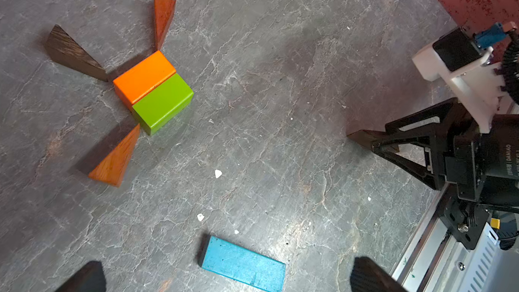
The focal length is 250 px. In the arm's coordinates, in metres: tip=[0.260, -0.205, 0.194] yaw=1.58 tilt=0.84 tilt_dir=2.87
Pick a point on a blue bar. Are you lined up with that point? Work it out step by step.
Blue bar: at (229, 260)
Where the gripper would land, going straight down: (175, 239)
Gap right in the image ≈ 0.054 m
Gap up in the image ≈ -0.019 m
Image right, in the arm's axes = (cos(yaw), sin(yaw)) = (cos(1.58), sin(1.58)) = (-0.009, 1.000)
Image up, in the arm's axes = (-sin(yaw), cos(yaw)) = (-1.000, -0.009)
Move = gap right × image right + gap up × image up = 0.054 × (-0.009, 1.000) + (-0.019) × (-1.000, -0.009) = (0.019, 0.054) m
Goal = tip + move = (0.260, -0.205) + (0.019, 0.054) = (0.279, -0.151) m
Length of the move = √(0.019² + 0.054²) = 0.057 m
Lined up (within 0.02 m)? 0.057 ≥ 0.02, so no
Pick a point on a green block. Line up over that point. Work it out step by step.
Green block: at (157, 108)
Where the gripper would land, going straight down: (175, 239)
Gap right in the image ≈ -0.031 m
Gap up in the image ≈ 0.119 m
Image right, in the arm's axes = (cos(yaw), sin(yaw)) = (cos(1.58), sin(1.58)) = (-0.009, 1.000)
Image up, in the arm's axes = (-sin(yaw), cos(yaw)) = (-1.000, -0.009)
Move = gap right × image right + gap up × image up = -0.031 × (-0.009, 1.000) + 0.119 × (-1.000, -0.009) = (-0.119, -0.032) m
Goal = tip + move = (0.260, -0.205) + (-0.119, -0.032) = (0.141, -0.237) m
Length of the move = √((-0.119)² + (-0.032)²) = 0.123 m
Already lined up (within 0.02 m)? 0.123 ≥ 0.02, so no
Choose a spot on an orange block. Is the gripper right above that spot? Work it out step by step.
Orange block: at (154, 70)
Where the gripper would land, going straight down: (175, 239)
Gap right in the image ≈ -0.037 m
Gap up in the image ≈ 0.159 m
Image right, in the arm's axes = (cos(yaw), sin(yaw)) = (cos(1.58), sin(1.58)) = (-0.009, 1.000)
Image up, in the arm's axes = (-sin(yaw), cos(yaw)) = (-1.000, -0.009)
Move = gap right × image right + gap up × image up = -0.037 × (-0.009, 1.000) + 0.159 × (-1.000, -0.009) = (-0.159, -0.038) m
Goal = tip + move = (0.260, -0.205) + (-0.159, -0.038) = (0.101, -0.243) m
Length of the move = √((-0.159)² + (-0.038)²) = 0.163 m
Lined up (within 0.02 m)? 0.163 ≥ 0.02, so no
